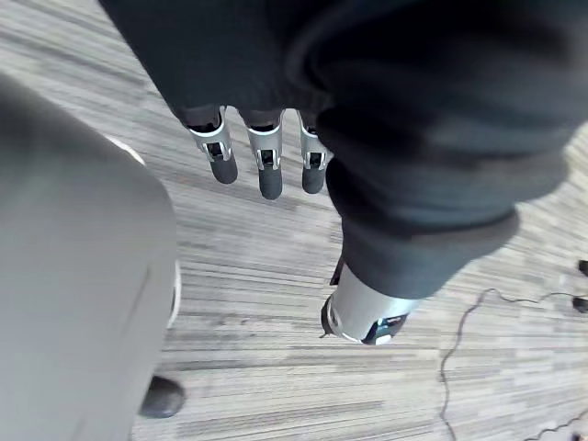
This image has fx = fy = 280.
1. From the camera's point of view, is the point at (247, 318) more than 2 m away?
No.
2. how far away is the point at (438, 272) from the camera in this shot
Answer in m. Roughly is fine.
0.11 m.
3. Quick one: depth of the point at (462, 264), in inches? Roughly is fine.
4 in.
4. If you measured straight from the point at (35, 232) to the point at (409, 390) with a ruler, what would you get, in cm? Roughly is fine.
102 cm.
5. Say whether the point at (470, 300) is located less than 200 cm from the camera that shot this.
Yes.
